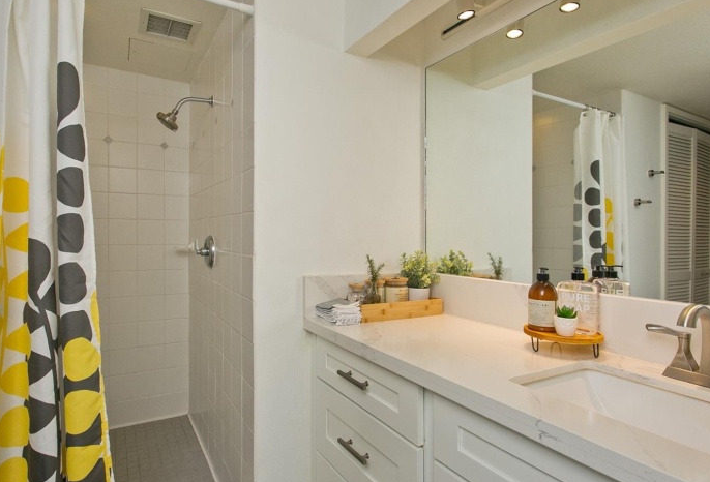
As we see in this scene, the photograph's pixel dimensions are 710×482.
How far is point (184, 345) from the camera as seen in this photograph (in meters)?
2.64

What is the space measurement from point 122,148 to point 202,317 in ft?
3.81

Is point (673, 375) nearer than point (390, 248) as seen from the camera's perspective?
Yes

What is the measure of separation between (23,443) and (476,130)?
1.91 metres

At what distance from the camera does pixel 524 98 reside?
1.51 m

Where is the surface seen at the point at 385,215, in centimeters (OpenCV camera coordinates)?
(13, -11, 175)

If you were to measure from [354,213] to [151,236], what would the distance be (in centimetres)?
157

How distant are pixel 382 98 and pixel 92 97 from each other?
1808 millimetres

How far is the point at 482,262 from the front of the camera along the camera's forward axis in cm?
166

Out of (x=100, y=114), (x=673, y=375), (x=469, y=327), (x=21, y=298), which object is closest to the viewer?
(x=673, y=375)

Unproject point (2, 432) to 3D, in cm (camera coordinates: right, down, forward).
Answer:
(-101, 55, 112)

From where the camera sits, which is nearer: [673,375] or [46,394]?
[673,375]

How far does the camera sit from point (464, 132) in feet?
5.85

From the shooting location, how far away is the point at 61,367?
1.21m

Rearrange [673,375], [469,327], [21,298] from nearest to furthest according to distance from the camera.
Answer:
[673,375] → [21,298] → [469,327]

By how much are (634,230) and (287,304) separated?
44.8 inches

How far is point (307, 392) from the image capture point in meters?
1.58

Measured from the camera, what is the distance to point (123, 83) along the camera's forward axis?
2.42 metres

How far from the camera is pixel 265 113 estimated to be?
57.9 inches

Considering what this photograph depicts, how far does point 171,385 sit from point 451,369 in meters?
2.24

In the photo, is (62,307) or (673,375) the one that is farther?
(62,307)

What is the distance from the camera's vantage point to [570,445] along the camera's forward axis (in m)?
0.68

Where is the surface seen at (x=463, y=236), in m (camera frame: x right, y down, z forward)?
(0.46, -0.02, 1.75)
